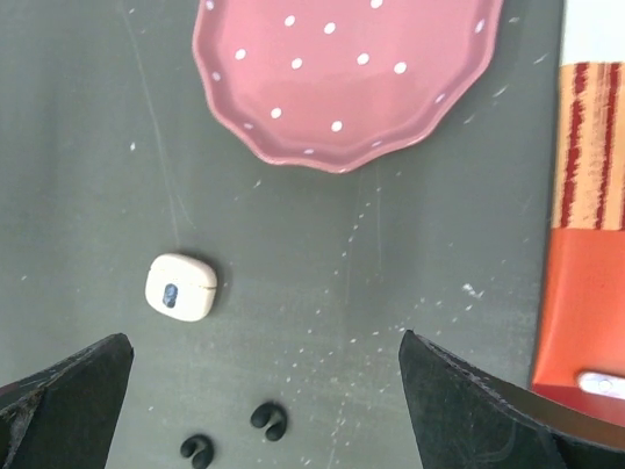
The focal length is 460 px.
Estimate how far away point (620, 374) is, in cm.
25.5
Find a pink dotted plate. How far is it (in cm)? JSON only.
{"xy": [329, 86], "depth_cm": 29.9}
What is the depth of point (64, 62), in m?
0.382
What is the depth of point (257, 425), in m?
0.323
